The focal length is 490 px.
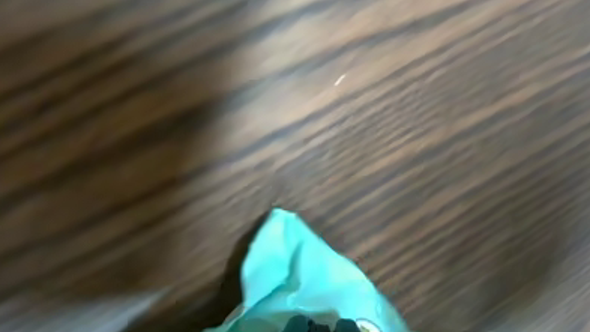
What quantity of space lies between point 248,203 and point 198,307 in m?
0.025

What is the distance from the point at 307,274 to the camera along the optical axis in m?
0.105

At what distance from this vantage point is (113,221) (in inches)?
3.57

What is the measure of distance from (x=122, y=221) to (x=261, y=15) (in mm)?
45

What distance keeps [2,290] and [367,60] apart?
8.0 centimetres

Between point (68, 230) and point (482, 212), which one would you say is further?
point (482, 212)

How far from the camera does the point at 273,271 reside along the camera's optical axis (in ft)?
0.340

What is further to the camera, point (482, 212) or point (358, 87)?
point (482, 212)

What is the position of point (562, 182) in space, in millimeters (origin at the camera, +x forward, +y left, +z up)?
(132, -75, -5)

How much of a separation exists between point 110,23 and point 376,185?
62mm

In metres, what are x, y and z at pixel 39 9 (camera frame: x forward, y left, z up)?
(0.077, 0.039, 0.024)

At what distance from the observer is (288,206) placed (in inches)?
4.05

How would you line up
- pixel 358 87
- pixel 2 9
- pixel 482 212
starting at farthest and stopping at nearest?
pixel 482 212 > pixel 358 87 > pixel 2 9

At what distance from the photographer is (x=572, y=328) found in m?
0.156

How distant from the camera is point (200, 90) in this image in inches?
3.50

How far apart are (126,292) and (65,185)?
0.024 meters

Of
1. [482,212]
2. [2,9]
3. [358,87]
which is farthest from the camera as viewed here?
[482,212]

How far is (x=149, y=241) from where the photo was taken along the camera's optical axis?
9.4 centimetres

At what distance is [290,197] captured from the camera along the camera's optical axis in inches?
4.03

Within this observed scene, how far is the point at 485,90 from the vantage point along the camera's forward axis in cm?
11.2

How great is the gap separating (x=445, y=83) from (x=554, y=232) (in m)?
0.064

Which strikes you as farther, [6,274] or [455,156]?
[455,156]

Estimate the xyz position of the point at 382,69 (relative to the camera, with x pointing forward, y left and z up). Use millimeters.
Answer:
(101, -18, 20)
